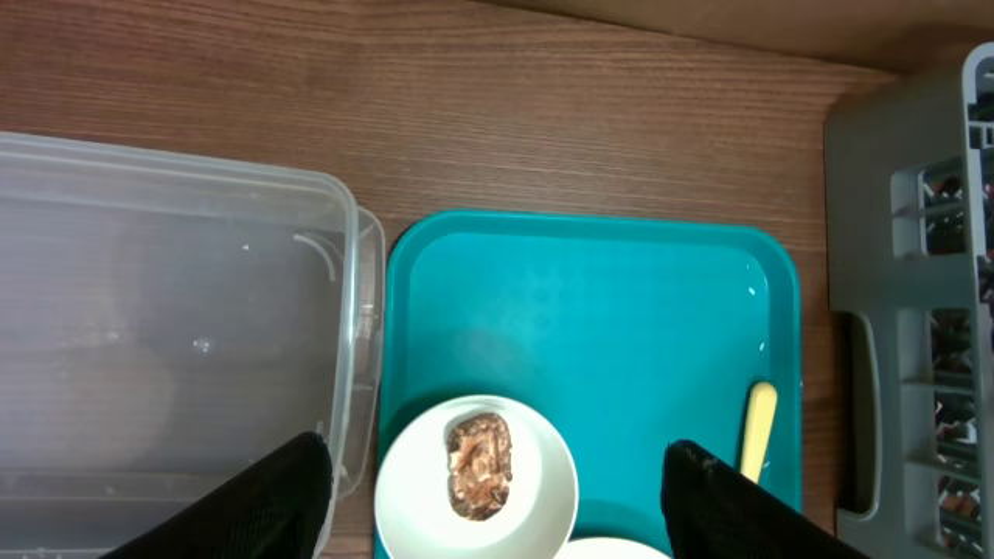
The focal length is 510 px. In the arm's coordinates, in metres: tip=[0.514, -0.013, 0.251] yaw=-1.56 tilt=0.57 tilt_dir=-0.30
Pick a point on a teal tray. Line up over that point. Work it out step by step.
Teal tray: at (618, 320)
Spot straight below the gripper: (426, 361)
Gap right in the picture ≈ 0.136 m
Gap up in the picture ≈ 0.028 m
Picture right, in the arm's axes = (cos(yaw), sin(yaw)) = (cos(-1.56), sin(-1.56)) = (0.011, -1.000)
Picture up, in the arm's axes = (-sin(yaw), cos(yaw)) = (1.000, 0.011)
Move = gap right · picture right + gap up · picture up = 0.136 · (0.011, -1.000) + 0.028 · (1.000, 0.011) = (0.029, -0.136) m
Goal = tip + move = (0.514, -0.013) + (0.029, -0.136) = (0.543, -0.149) m
Length of the move = √(0.029² + (-0.136)²) = 0.139 m
Already lined up (within 0.02 m)? 0.139 ≥ 0.02, so no
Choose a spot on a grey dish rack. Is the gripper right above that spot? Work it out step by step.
Grey dish rack: at (909, 137)
Spot straight below the gripper: (426, 361)
Gap right in the picture ≈ 0.320 m
Gap up in the picture ≈ 0.153 m
Picture right, in the arm's axes = (cos(yaw), sin(yaw)) = (cos(-1.56), sin(-1.56)) = (0.011, -1.000)
Picture up, in the arm's axes = (-sin(yaw), cos(yaw)) = (1.000, 0.011)
Move = gap right · picture right + gap up · picture up = 0.320 · (0.011, -1.000) + 0.153 · (1.000, 0.011) = (0.157, -0.318) m
Goal = tip + move = (0.514, -0.013) + (0.157, -0.318) = (0.671, -0.331) m
Length of the move = √(0.157² + (-0.318)²) = 0.355 m
Lined up (within 0.02 m)? 0.355 ≥ 0.02, so no
